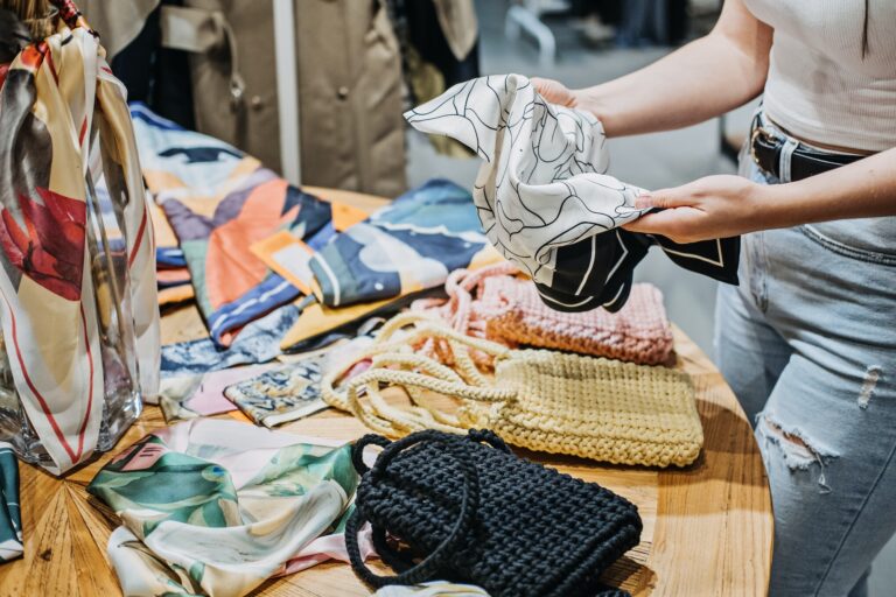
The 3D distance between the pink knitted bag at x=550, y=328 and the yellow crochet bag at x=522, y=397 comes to 0.12 m.
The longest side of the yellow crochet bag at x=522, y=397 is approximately 0.33 m.
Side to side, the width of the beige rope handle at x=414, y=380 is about 0.10 m.
